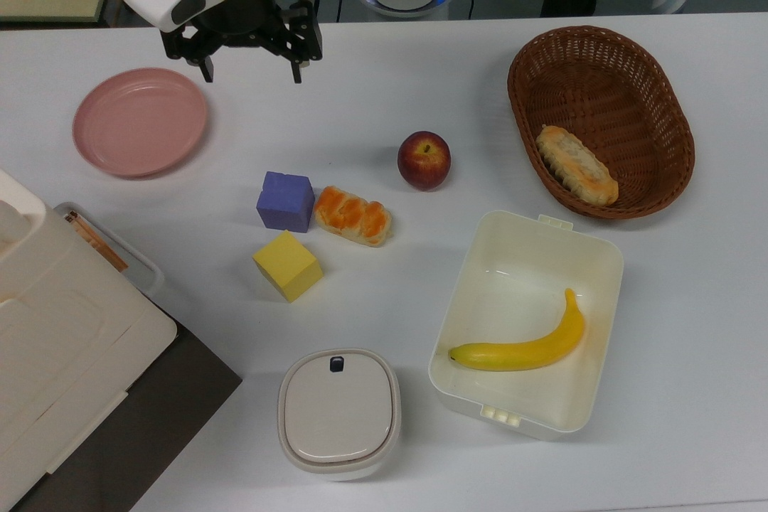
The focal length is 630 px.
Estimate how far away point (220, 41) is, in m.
0.61
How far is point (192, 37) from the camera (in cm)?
63.9
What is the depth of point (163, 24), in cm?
49.0
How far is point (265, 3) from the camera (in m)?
0.56
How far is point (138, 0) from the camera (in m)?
0.48
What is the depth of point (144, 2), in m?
0.48
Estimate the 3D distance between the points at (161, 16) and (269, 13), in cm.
11.6
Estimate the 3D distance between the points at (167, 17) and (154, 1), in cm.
1.4
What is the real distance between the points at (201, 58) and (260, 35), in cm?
7.8
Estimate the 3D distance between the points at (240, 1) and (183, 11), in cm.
5.6
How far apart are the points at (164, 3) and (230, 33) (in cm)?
9.0
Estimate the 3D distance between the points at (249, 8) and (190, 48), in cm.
12.2
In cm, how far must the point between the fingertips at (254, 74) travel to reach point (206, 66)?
5.1
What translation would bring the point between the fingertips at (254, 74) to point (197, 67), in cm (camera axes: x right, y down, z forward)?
-5.0, 0.1, -3.0
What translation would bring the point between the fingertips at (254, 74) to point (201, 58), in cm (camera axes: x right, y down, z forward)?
-3.7, -0.1, -5.1
